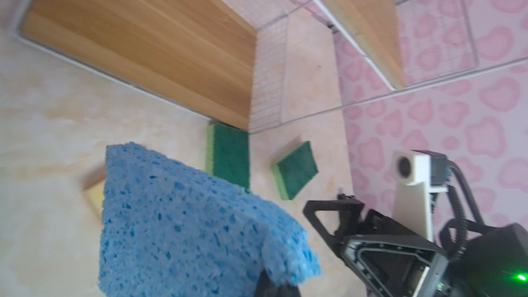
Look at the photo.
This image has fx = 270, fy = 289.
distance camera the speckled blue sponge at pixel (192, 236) 102 millimetres from the camera.
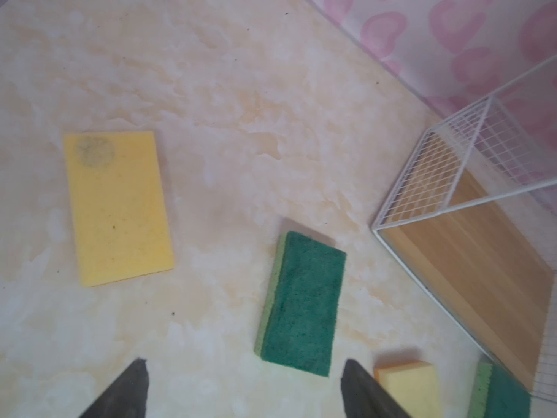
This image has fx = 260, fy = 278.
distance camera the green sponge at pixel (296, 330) 234 millimetres from the camera.
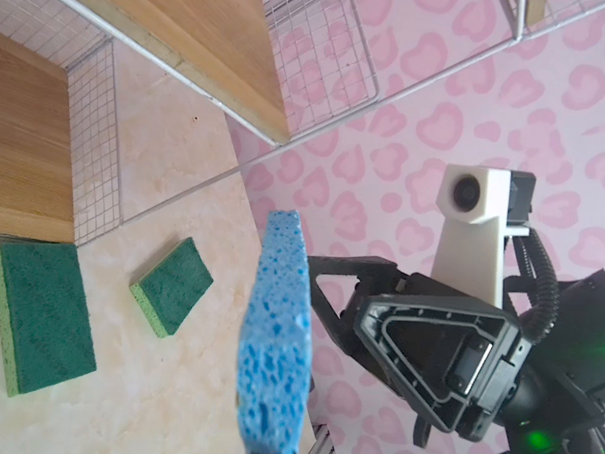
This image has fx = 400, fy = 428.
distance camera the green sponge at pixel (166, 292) 480 millimetres from the camera.
